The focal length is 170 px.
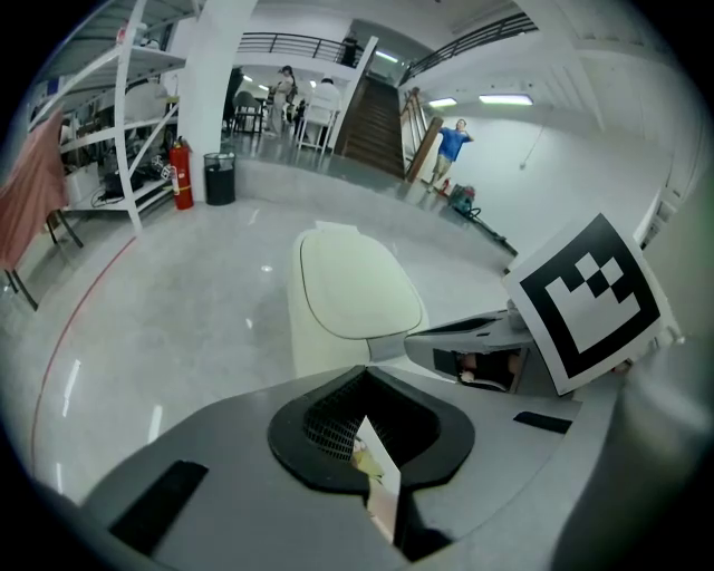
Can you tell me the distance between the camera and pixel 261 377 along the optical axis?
1.370ft

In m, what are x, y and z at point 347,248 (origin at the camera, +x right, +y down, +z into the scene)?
(-0.026, -0.072, 0.318)

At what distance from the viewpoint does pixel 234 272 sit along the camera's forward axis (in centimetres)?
62.3

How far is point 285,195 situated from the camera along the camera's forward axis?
112.1 centimetres

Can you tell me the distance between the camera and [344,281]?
0.25 m

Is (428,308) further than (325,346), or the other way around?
(428,308)

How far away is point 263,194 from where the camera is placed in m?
1.08

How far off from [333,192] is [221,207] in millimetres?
801

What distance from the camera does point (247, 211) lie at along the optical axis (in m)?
0.95

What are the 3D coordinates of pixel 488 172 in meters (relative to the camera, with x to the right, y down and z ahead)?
(2.371, -2.126, 2.355)

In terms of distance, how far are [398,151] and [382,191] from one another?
2.54 m

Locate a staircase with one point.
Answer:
(373, 118)

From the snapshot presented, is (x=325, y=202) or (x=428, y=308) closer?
(x=428, y=308)

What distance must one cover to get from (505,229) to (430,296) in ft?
7.79

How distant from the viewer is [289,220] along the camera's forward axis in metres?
1.03

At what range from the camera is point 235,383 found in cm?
37.7

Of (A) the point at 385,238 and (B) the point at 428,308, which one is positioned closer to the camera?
(B) the point at 428,308

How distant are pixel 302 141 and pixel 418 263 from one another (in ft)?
7.77
